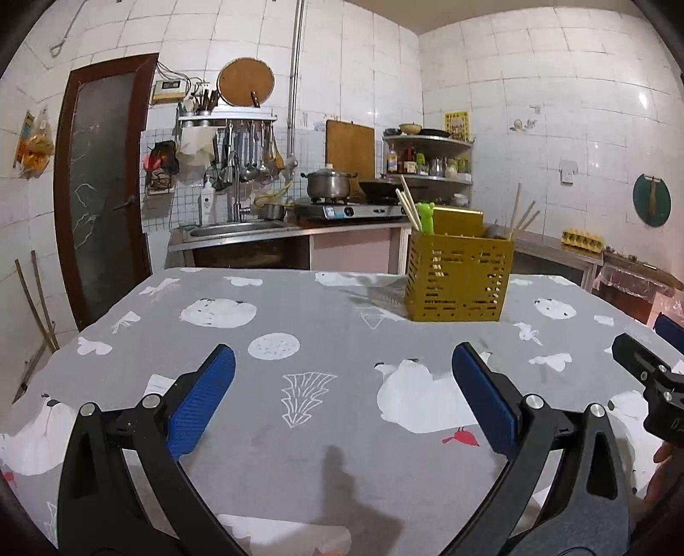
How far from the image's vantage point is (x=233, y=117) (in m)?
1.212

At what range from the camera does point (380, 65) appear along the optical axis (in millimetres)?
1721

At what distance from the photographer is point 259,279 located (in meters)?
0.500

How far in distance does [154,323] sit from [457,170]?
217.8cm

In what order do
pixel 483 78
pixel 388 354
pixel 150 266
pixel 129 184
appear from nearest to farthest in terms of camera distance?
pixel 388 354, pixel 129 184, pixel 150 266, pixel 483 78

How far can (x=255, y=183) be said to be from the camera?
57.02 inches

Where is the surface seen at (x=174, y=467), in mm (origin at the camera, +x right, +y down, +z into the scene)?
(-39, 45, 39)

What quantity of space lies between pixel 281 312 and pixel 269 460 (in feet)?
0.802

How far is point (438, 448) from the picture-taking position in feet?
0.529

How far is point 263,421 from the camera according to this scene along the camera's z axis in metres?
0.187

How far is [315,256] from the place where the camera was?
124.6 centimetres

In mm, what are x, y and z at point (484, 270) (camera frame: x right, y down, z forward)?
(206, -3, 343)

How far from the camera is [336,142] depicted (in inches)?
66.79

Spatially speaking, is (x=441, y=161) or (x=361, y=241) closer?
(x=361, y=241)

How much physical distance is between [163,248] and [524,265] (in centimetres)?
203.7

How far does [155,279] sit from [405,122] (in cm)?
226.8

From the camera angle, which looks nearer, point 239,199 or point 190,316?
point 190,316

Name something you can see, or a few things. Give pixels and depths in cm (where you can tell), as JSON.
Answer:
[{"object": "brown door", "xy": [102, 188]}, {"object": "yellow slotted utensil holder", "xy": [460, 278], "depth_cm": 34.9}, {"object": "pot", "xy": [329, 183], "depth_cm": 136.4}, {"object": "green frog-topped utensil", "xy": [425, 216], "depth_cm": 32.3}, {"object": "grey patterned tablecloth", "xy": [299, 324], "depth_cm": 34.9}, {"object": "sink", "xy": [240, 228]}]
